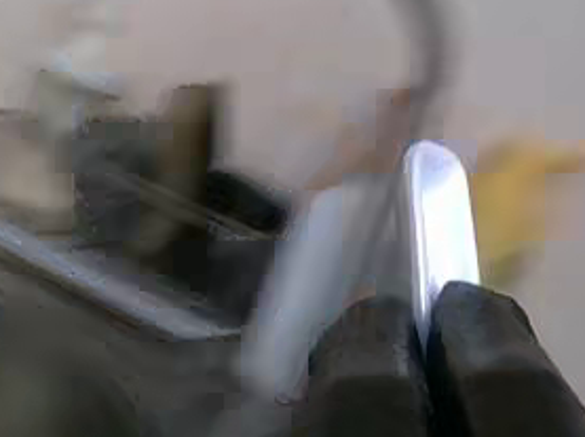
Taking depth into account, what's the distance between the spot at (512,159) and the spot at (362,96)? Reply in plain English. Roughly 0.101 meters.
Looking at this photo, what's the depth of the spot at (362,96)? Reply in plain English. About 0.519 meters.
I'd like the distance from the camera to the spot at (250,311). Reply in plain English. Roughly 0.495 meters from the viewpoint.
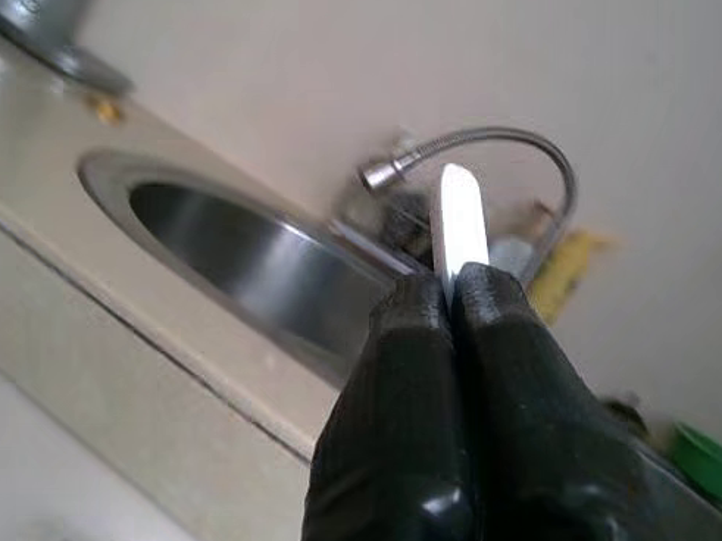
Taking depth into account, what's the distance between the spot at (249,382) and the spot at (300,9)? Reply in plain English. Roughly 0.732 meters.
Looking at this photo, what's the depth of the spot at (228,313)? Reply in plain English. About 0.360 meters.
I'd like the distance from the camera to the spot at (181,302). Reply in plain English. Roughly 0.340 meters from the viewpoint.
